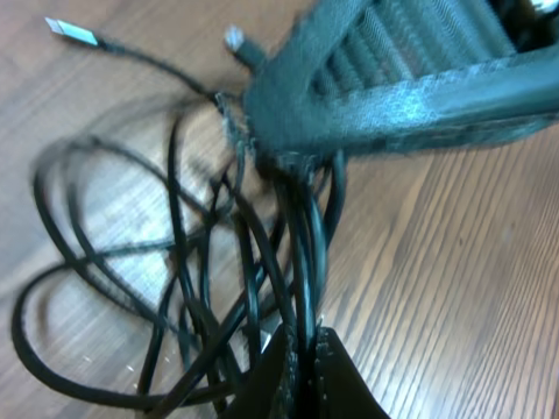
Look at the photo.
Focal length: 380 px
Give me the depth of point (x=465, y=211).
A) 0.151 m
B) 0.314 m
=> B)
At what distance from the camera does point (x=108, y=47) appear?
A) 0.277 m
B) 0.136 m
C) 0.067 m
=> A)
Can you tell how far point (x=84, y=206) is from the camera?
A) 0.456 m
B) 0.240 m
=> B)
Find which of point (x=331, y=384) and point (x=92, y=106) lies farther from the camera.
A) point (x=331, y=384)
B) point (x=92, y=106)
=> B)
point (x=139, y=239) or point (x=439, y=227) nearer to camera
A) point (x=139, y=239)
B) point (x=439, y=227)
=> A)
Could you tell me how far apart point (x=465, y=211) and point (x=108, y=47) really are?
A) 0.073 m
B) 0.149 m
C) 0.306 m
=> C)
